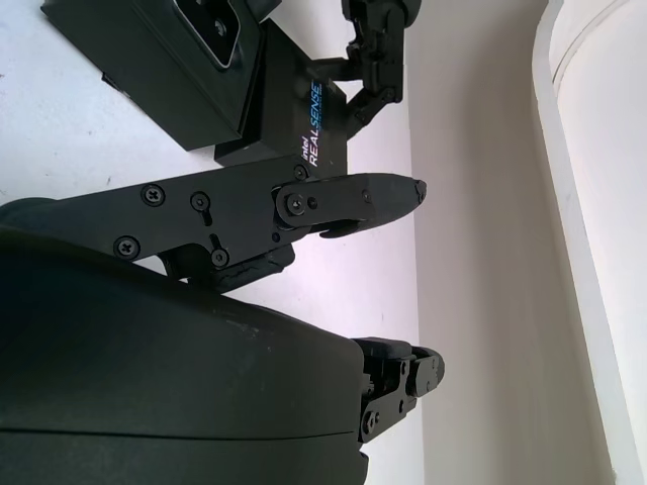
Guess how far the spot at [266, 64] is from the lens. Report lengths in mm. about 235 mm
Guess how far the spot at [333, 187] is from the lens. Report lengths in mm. about 94 mm
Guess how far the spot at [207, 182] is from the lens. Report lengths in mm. about 77 mm
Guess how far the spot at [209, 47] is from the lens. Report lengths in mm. about 191 mm
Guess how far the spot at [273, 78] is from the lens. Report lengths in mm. about 240 mm
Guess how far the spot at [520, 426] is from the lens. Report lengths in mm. about 506 mm
